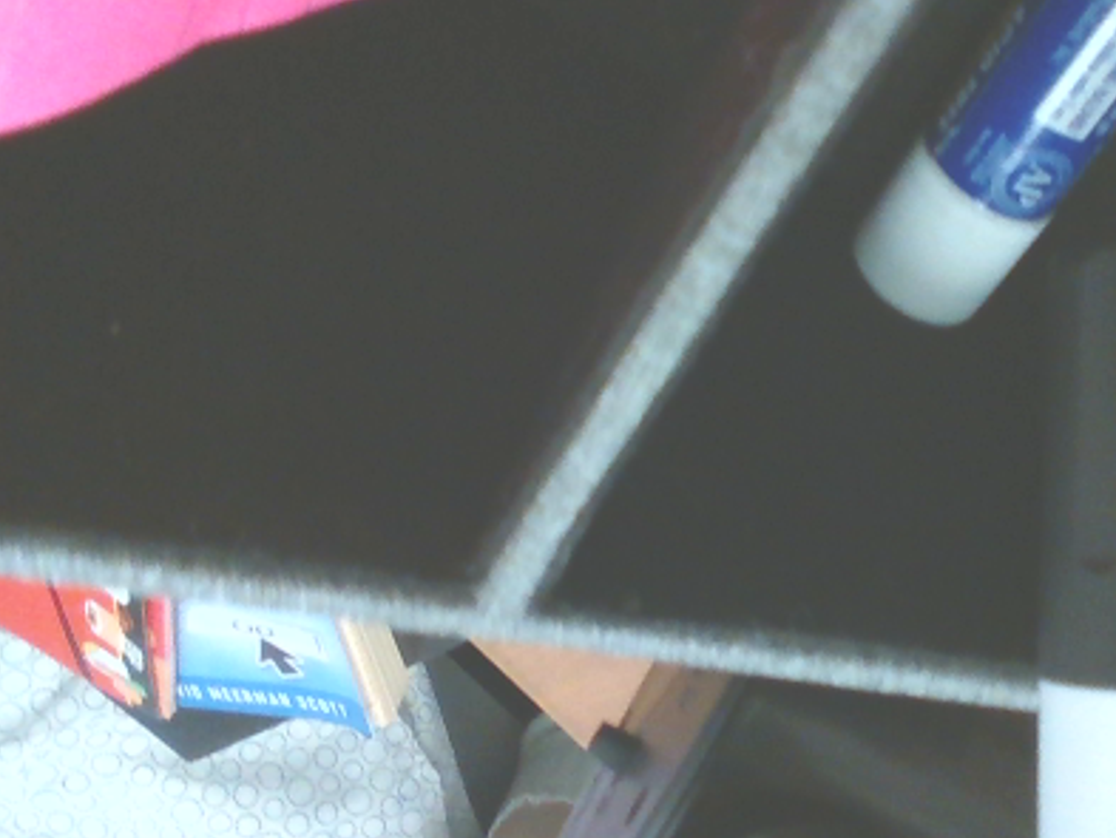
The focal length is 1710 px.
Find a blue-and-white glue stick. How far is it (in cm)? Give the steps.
Position in the image: (1086, 49)
Endpoints: (956, 97), (1072, 185)
Span in pixels = √((1072 − 956)² + (185 − 97)²) = 146 px
Actual span ≈ 1.9 cm
Depth = focal length × actual span ÷ span in pixels = 1710 × 1.9 ÷ 146 = 22.3 cm
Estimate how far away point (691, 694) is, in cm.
23.7
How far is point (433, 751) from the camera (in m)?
1.157
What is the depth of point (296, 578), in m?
0.163
